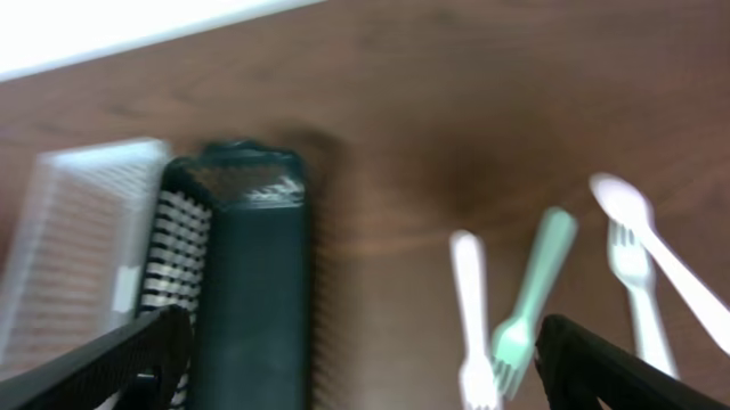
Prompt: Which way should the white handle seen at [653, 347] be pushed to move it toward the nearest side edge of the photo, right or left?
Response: Right.

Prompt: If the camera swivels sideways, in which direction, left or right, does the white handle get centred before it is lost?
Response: Right.

